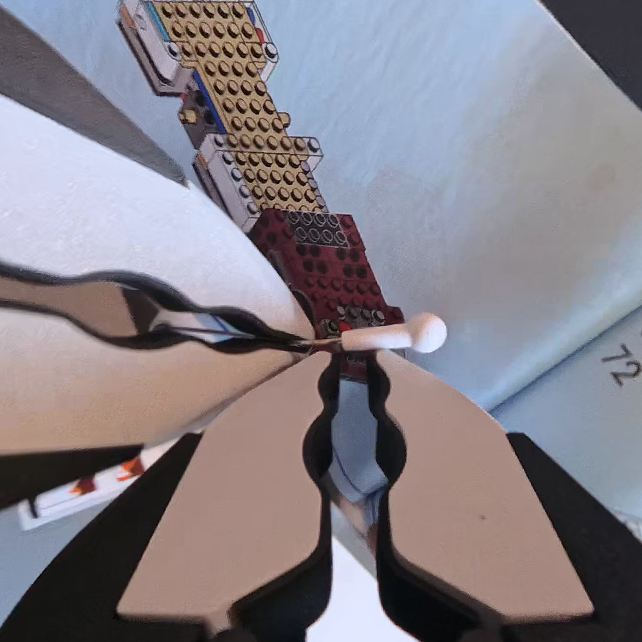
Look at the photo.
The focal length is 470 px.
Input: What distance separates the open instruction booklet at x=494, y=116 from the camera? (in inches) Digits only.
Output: 4.7
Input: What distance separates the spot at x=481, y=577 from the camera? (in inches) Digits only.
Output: 2.4
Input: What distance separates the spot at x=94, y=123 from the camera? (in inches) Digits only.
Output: 3.8
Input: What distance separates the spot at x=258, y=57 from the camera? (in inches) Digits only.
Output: 5.6
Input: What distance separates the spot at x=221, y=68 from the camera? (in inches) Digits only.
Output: 5.8
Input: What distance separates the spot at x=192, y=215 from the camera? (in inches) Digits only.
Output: 4.3
